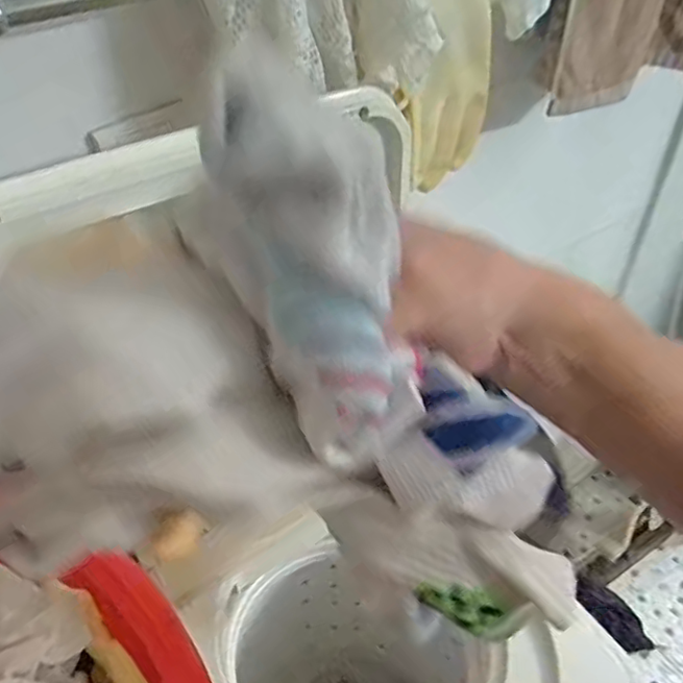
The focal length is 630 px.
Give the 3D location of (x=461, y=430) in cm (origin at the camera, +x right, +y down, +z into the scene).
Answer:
(4.0, 3.1, 21.8)

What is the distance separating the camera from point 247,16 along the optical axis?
1.482 ft

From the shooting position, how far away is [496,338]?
0.270m

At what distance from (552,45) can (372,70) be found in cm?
27.6

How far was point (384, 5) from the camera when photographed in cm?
47.5

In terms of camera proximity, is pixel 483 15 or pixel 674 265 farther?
pixel 674 265

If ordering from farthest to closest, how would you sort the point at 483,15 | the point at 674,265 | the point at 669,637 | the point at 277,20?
the point at 669,637 > the point at 674,265 > the point at 483,15 > the point at 277,20

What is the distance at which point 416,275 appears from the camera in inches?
8.96

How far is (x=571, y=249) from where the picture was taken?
1273 millimetres

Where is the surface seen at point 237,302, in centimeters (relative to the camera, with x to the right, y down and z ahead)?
(-3.6, -1.2, 21.2)

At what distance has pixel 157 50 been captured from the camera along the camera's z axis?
0.495 m

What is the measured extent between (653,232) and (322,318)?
3.647ft

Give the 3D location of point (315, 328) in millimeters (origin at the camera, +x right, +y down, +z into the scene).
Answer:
(-9, -3, 193)

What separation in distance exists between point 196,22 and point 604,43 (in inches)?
17.09

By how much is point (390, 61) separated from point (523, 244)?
34.66 inches

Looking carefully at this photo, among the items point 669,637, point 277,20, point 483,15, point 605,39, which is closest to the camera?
point 277,20

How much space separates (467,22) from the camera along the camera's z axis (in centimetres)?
58.5

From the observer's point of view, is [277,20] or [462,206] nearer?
[277,20]

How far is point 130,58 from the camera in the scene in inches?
19.44

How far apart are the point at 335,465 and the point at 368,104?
354 mm

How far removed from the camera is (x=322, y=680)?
0.888 metres

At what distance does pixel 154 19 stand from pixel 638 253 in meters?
0.986
